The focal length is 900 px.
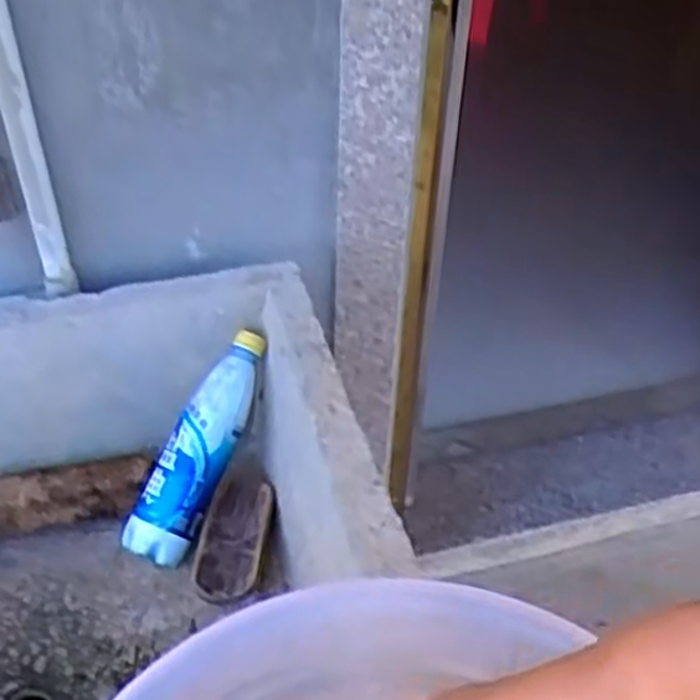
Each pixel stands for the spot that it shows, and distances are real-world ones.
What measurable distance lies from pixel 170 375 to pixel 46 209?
0.194 meters

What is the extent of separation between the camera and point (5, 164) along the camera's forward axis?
789 millimetres

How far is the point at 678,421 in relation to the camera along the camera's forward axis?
66.06 inches

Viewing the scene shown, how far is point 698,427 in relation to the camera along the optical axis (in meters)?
1.675

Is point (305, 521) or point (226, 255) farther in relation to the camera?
point (226, 255)

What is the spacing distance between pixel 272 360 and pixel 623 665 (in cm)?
56.3

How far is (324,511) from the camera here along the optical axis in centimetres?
71.3

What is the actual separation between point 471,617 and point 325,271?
55.5 centimetres

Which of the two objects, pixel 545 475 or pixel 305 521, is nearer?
pixel 305 521

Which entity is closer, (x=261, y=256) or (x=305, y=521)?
(x=305, y=521)

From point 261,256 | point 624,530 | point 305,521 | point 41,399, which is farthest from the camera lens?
point 624,530

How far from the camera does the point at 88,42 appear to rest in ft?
2.479

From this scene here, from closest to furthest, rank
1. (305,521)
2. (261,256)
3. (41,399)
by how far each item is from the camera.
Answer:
1. (305,521)
2. (41,399)
3. (261,256)

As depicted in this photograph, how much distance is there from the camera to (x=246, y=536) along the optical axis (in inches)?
32.63

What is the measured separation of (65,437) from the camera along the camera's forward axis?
2.891 ft

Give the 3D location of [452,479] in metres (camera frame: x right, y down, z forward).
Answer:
(0.177, 0.224, 1.542)

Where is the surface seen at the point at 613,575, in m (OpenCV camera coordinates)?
(0.443, 0.379, 1.496)

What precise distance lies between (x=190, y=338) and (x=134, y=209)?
0.442 feet

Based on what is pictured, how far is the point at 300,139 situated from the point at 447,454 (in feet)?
2.773

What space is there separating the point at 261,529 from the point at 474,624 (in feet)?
1.238

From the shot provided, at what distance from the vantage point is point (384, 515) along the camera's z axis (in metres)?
0.671

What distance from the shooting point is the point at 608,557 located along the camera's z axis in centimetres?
150.3

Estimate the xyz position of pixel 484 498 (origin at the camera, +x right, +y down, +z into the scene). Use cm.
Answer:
(22.8, 25.1, 151.1)
